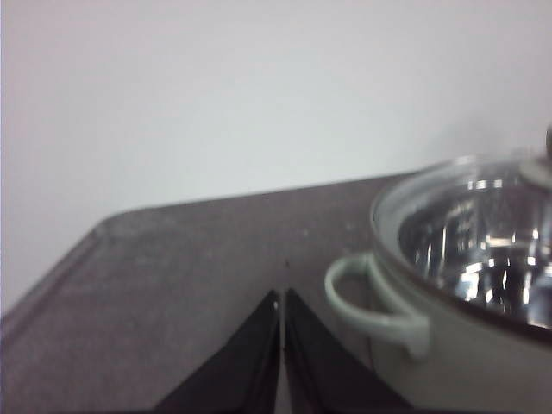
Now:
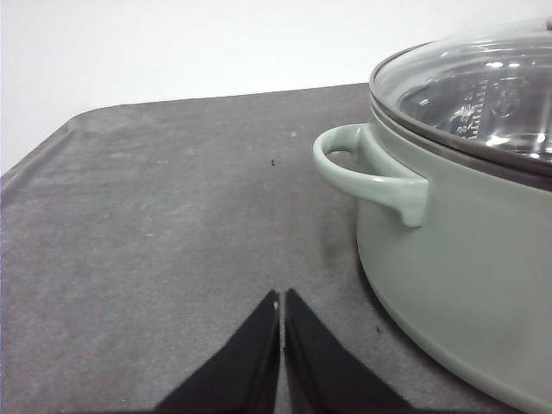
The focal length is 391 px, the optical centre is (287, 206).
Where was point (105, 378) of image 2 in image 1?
out of view
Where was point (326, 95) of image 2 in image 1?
[334, 191]
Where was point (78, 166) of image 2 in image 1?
[105, 273]
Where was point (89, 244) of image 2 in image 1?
[115, 358]
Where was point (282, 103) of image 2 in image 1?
[293, 201]
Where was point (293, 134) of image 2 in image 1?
[305, 232]
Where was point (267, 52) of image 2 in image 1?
[278, 155]
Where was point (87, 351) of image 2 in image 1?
out of view
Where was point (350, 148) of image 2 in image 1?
[358, 277]
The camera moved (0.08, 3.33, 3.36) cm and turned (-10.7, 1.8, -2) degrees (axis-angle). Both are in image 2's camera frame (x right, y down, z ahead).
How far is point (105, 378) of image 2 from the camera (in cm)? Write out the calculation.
Same point in image 1: out of view, so can't triangulate
Depth ~ 24.6 cm
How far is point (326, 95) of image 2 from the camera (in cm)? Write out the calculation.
Same point in image 1: (334, 191)
Lens distortion: small
Without the rotation = (334, 191) rotated by (10.7, -1.8, 2) degrees = (324, 118)
Disparity in y = 118 - 95 = 23 px
Pixels from centre = 118 - 206 = -88 px
Depth = (focal length * move down - pixels from centre * move ahead) / disparity = (391 * 3.33 - (-88) * 3.36) / 23 = (1302.03 - (-295.68)) / 23 = 1597.71 / 23 = 69.5 cm
